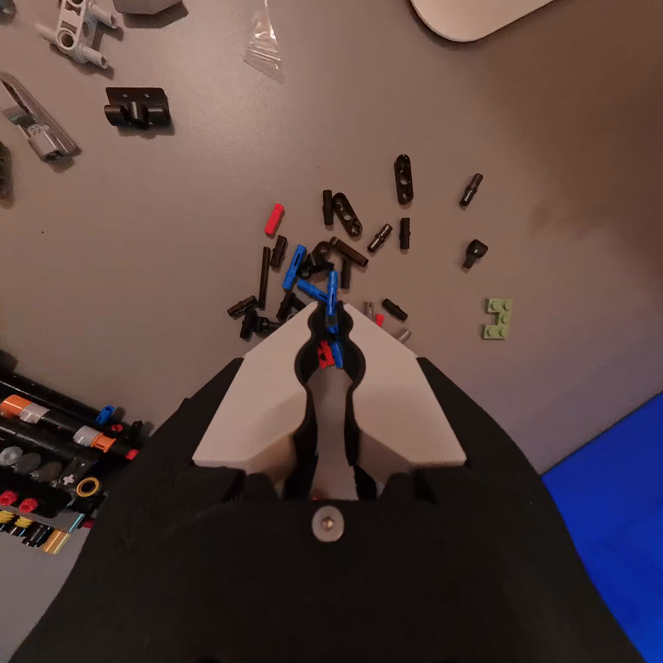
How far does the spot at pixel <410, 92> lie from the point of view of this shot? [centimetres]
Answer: About 14.1 centimetres
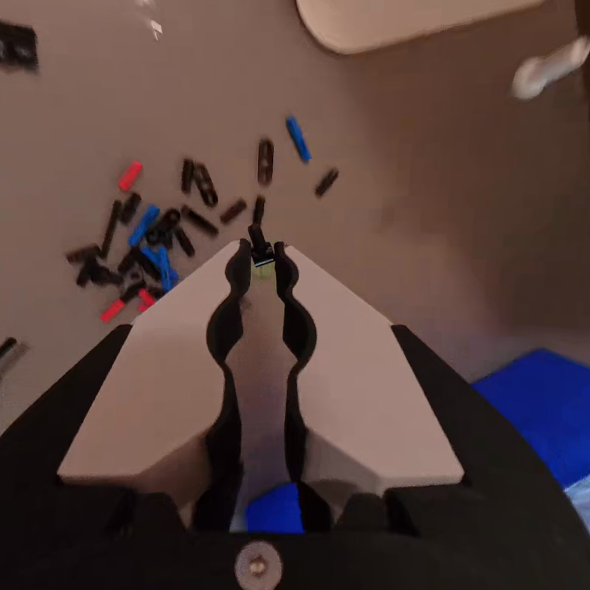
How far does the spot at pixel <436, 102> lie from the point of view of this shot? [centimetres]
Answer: About 24.5 centimetres
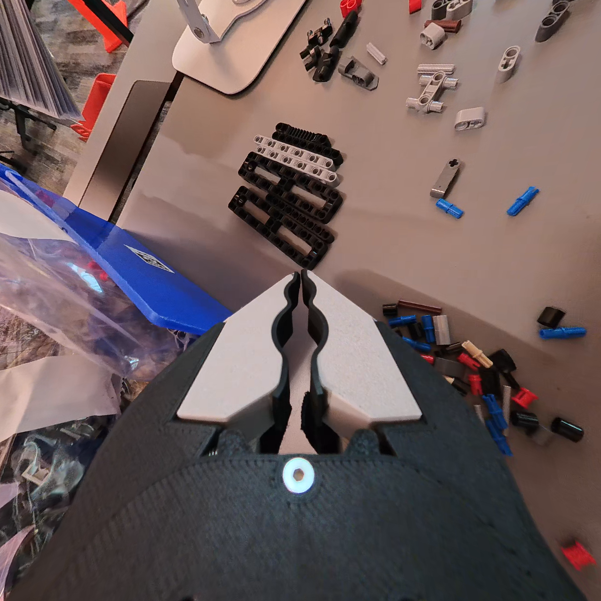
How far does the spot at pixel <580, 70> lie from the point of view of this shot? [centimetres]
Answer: About 13.6 centimetres
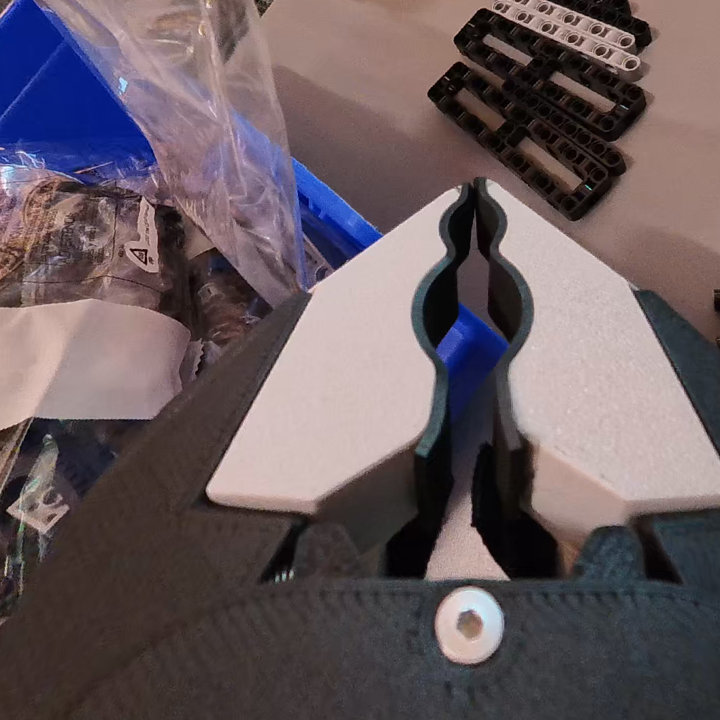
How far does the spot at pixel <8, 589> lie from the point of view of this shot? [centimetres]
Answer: About 17.5 centimetres
